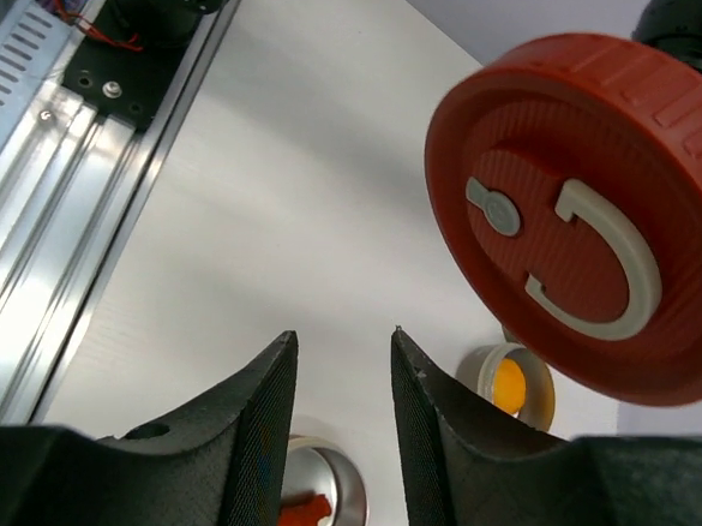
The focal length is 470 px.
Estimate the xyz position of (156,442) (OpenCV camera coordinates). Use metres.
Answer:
(-0.028, 0.026, 0.067)

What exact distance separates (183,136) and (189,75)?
6.0 centimetres

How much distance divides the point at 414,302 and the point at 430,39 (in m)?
0.347

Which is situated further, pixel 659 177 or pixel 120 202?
pixel 120 202

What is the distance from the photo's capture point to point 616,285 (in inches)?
5.16

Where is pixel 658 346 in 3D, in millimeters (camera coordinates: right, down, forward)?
(90, 25, 136)

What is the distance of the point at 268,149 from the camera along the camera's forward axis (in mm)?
456

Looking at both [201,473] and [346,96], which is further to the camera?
[346,96]

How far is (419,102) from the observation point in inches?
22.81

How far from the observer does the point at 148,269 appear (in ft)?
1.239

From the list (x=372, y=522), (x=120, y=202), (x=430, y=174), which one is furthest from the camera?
(x=372, y=522)

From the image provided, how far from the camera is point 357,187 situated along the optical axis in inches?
19.87

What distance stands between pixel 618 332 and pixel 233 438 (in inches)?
4.80

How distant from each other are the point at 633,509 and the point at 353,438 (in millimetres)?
443

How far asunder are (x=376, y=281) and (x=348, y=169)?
0.400 ft

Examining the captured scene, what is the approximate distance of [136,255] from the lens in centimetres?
37.5

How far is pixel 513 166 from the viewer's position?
0.140 metres

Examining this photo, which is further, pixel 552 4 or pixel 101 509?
pixel 552 4

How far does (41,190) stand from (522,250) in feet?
1.138

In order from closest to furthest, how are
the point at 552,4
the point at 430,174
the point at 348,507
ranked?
the point at 430,174 → the point at 348,507 → the point at 552,4

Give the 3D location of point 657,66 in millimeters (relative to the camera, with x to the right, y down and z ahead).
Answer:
(67, -43, 102)

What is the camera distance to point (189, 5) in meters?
0.338

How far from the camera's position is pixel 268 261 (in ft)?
1.427
